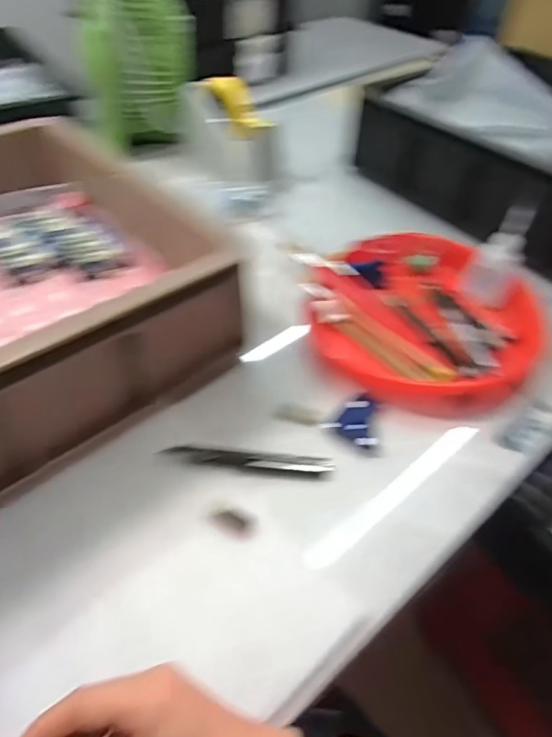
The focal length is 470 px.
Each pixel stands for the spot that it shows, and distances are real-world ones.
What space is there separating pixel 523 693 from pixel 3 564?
1.755ft

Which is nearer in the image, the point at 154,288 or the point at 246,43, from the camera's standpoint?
the point at 154,288

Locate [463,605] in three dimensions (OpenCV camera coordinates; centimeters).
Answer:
(22.3, 28.1, 55.7)

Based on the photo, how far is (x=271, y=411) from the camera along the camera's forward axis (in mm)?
431

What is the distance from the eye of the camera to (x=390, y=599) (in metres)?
0.323

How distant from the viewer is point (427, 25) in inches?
80.20

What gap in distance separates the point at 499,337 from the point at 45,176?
585mm

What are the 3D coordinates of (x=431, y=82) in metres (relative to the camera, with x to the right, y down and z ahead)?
(0.255, -0.467, 0.769)

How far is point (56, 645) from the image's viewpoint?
0.962 ft

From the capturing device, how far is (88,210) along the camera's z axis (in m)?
0.606

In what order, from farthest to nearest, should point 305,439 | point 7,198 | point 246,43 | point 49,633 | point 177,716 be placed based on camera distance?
point 246,43 > point 7,198 > point 305,439 > point 49,633 > point 177,716

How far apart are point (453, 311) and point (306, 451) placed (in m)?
0.244

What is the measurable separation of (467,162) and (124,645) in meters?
0.618

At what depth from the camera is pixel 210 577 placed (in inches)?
13.14

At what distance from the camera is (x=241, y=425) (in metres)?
0.419

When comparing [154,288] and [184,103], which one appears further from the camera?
[184,103]

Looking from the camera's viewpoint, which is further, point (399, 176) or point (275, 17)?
point (275, 17)

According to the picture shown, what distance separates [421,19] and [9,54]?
1.881 metres

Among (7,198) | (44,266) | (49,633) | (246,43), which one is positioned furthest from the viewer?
(246,43)

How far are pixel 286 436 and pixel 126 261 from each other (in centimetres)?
29.9

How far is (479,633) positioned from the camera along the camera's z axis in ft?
1.778

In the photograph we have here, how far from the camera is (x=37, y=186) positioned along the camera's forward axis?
0.621 metres

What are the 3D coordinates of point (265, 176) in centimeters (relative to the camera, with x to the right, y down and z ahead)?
(-1.6, -28.5, 69.7)
